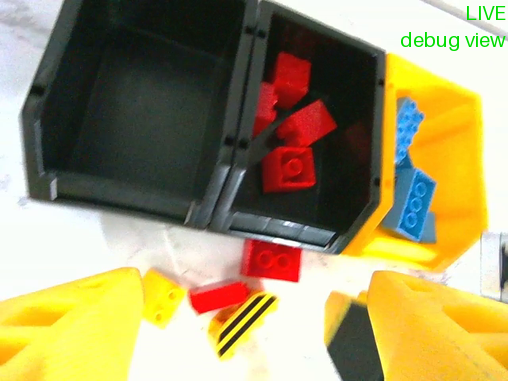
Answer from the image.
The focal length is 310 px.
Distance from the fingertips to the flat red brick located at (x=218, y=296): 0.148 m.
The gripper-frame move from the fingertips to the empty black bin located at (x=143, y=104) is 0.100 m to the left, 0.004 m up and 0.200 m forward.
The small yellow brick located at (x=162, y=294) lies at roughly 0.219 m from the camera.
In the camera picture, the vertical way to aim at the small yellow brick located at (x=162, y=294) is down.
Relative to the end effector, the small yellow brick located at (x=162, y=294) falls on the left.
